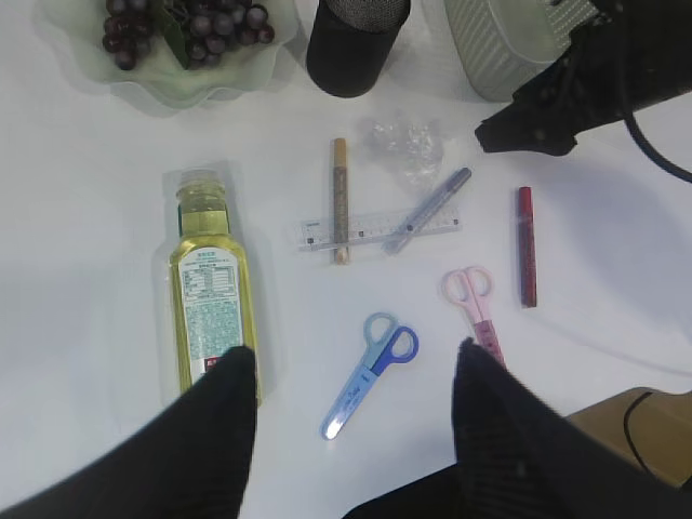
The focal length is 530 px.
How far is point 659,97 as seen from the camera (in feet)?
1.091

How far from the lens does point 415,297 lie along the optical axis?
0.510 m

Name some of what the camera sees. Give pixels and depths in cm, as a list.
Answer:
- bottle (211,280): 41.0 cm

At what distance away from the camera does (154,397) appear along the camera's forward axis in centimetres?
43.4

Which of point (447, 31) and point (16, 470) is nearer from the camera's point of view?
point (16, 470)

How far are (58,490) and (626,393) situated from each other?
57.1 cm

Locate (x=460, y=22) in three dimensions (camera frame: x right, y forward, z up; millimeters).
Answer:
(123, 582, 238)

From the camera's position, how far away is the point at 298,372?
465 millimetres

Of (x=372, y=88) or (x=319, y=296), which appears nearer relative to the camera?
(x=319, y=296)

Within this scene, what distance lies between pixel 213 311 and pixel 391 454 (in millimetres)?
201

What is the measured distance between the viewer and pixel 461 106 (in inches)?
23.22

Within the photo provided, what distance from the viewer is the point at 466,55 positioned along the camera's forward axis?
0.584m

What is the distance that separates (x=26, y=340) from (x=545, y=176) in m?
0.519

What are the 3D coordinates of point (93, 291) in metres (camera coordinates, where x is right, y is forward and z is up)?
(-0.211, 0.447, -0.042)

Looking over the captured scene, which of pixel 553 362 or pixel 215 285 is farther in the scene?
pixel 553 362

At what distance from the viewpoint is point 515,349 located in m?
0.517

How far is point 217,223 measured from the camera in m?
0.441

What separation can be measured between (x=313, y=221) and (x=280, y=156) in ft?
0.241
